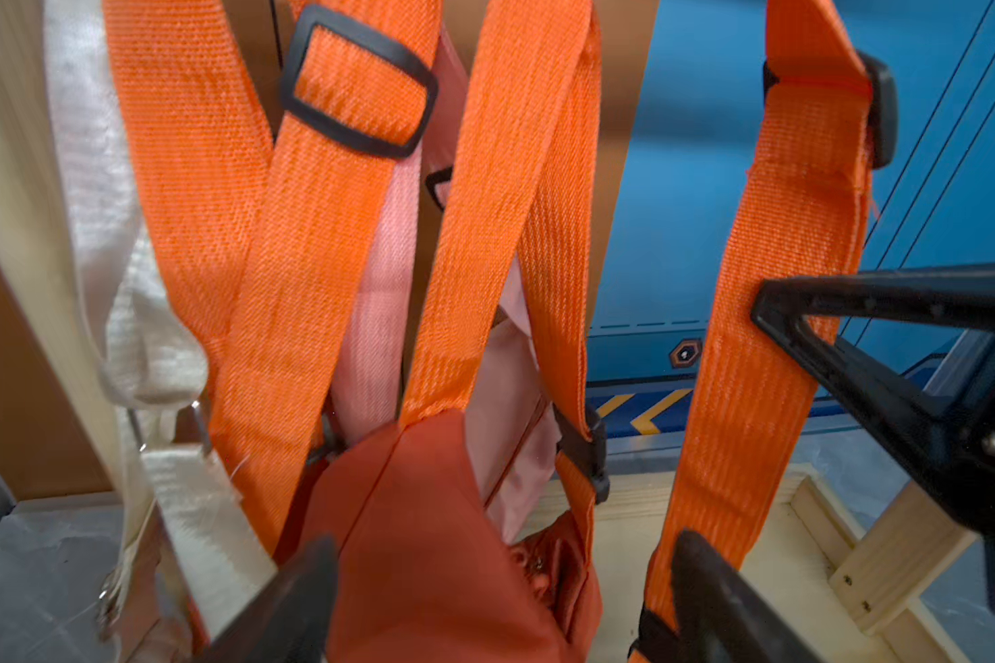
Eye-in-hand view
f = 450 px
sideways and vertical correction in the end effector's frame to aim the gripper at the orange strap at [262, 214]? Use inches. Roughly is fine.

Left: 3 inches, then up: 2 inches.

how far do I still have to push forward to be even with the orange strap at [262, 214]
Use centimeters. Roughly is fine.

Roughly 8 centimeters.

